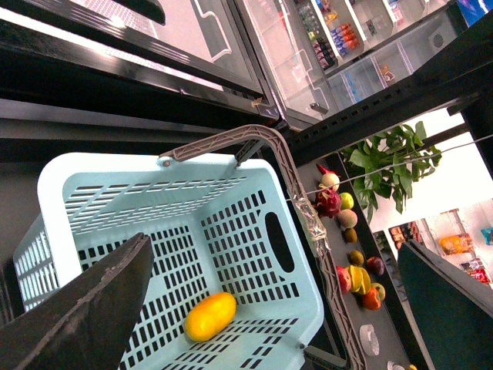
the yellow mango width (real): 2 inches
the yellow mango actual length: 4 inches
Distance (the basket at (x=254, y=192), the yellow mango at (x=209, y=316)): 9 inches
